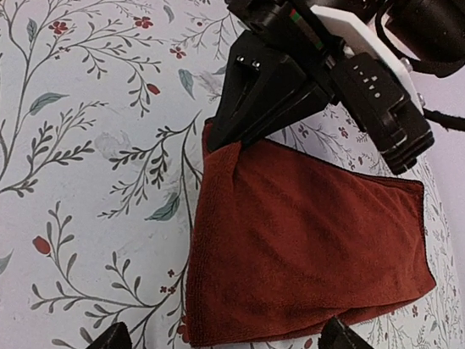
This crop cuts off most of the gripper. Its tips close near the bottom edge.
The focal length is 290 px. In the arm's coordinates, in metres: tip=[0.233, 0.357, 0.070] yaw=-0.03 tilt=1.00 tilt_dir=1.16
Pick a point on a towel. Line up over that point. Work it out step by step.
Towel: pixel (304, 241)
Spot straight below the gripper: (168, 331)
Offset right in the image ~ 0.096 m
Offset up in the image ~ 0.060 m
Image right, in the arm's axes = (cos(yaw), sin(yaw)) = (cos(-0.03), sin(-0.03)) = (1.000, -0.030)
Image up, in the arm's axes = (-sin(yaw), cos(yaw)) = (0.030, 1.000)
Move = offset right * image right + offset up * image up = 0.096 * (1.000, -0.030) + 0.060 * (0.030, 1.000) = (0.098, 0.057) m
Goal = tip + move = (0.233, 0.357) + (0.098, 0.057) = (0.331, 0.414) m
Distance to move = sqrt(0.098**2 + 0.057**2) = 0.113 m
Already lined up (within 0.02 m)? 0.113 >= 0.02, so no
